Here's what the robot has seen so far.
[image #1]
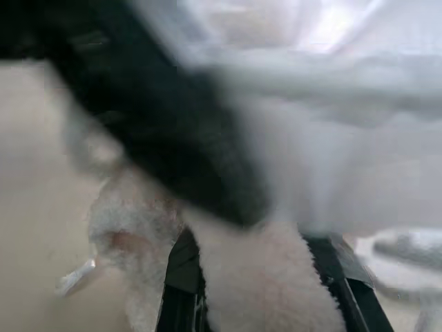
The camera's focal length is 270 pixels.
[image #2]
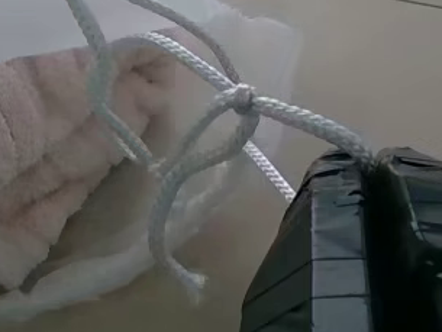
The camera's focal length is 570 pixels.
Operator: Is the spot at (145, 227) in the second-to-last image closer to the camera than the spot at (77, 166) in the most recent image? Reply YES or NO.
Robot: YES
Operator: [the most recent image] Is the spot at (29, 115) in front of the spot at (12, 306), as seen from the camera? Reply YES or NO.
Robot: YES
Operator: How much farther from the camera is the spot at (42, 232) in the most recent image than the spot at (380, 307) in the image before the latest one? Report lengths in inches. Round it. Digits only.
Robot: 4
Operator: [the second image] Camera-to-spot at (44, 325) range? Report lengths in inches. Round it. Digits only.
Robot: 7
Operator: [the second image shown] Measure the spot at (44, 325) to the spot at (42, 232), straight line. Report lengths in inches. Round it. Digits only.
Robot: 1
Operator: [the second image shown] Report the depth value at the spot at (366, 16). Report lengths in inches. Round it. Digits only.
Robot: 8
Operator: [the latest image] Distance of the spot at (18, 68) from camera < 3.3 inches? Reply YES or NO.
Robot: NO
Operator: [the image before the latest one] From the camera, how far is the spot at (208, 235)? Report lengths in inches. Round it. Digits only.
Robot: 3
